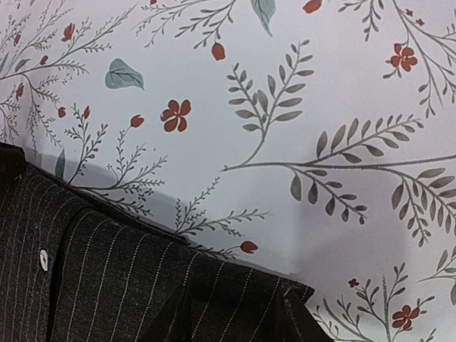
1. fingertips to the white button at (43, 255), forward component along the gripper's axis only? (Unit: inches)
1.0
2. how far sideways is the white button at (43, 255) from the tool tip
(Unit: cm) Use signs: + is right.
-10.9
